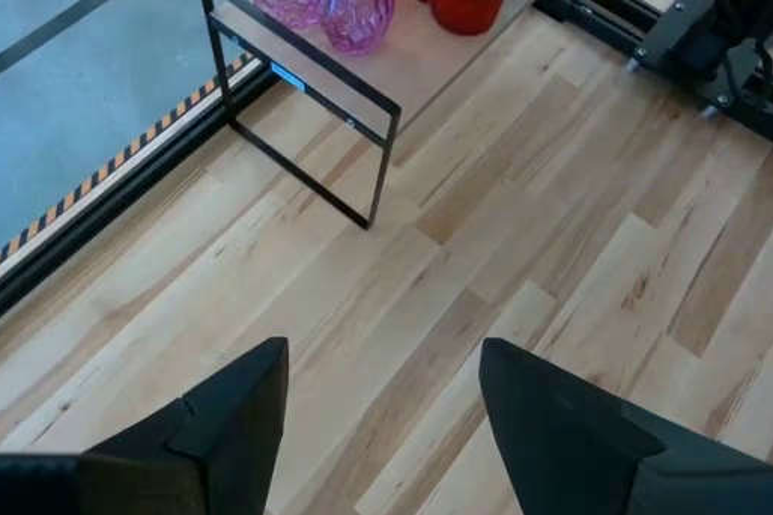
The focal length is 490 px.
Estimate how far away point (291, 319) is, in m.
0.474
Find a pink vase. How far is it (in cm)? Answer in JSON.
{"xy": [363, 30], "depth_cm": 38.4}
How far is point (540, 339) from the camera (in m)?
0.478
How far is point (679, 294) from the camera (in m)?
0.502
